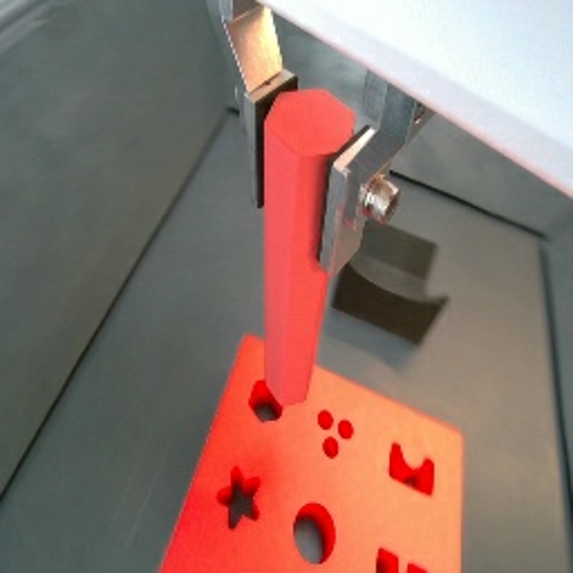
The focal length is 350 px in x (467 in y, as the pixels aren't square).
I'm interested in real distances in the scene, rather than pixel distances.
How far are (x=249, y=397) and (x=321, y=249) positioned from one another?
224 millimetres

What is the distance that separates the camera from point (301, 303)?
169 millimetres

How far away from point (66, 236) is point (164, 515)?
0.800 feet

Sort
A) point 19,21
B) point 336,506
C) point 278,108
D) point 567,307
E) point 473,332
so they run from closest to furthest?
point 278,108 < point 336,506 < point 19,21 < point 473,332 < point 567,307

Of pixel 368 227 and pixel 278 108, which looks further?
pixel 368 227

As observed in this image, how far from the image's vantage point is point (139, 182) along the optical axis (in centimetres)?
46.2

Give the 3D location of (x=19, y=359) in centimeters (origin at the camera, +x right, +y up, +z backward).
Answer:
(-24.9, -5.0, -33.1)

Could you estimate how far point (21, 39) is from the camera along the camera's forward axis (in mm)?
348

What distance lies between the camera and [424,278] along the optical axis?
1.562 ft

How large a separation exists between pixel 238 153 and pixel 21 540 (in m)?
0.452

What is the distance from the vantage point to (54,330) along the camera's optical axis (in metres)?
0.361

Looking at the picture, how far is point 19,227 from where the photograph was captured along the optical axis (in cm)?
33.9

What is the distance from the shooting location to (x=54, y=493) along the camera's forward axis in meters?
0.326

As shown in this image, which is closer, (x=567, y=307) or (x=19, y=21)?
(x=19, y=21)

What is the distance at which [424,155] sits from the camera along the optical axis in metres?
0.559

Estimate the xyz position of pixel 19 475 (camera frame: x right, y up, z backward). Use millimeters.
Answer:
(-248, -133, -330)

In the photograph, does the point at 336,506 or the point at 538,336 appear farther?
the point at 538,336

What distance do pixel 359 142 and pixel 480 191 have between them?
0.526 m

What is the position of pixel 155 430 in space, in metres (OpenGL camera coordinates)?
(-0.128, -0.110, -0.361)

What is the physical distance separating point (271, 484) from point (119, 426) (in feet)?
0.557

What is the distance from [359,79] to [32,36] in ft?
1.461

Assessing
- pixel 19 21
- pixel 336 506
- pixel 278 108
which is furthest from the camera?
pixel 19 21

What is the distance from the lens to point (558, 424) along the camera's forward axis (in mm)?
405
